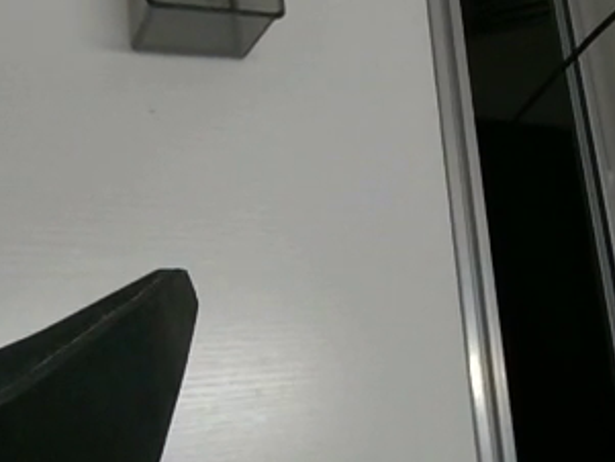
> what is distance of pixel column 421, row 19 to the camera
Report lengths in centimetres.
About 60.0 centimetres.
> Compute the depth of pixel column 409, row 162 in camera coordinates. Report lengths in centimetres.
Roughly 56.1 centimetres.
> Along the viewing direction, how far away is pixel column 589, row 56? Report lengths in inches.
Depth: 28.9 inches.
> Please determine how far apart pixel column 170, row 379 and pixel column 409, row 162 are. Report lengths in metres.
Around 0.434 metres, point to point.
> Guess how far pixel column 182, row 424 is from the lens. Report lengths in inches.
Close to 18.2 inches.
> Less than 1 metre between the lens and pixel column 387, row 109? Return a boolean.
True
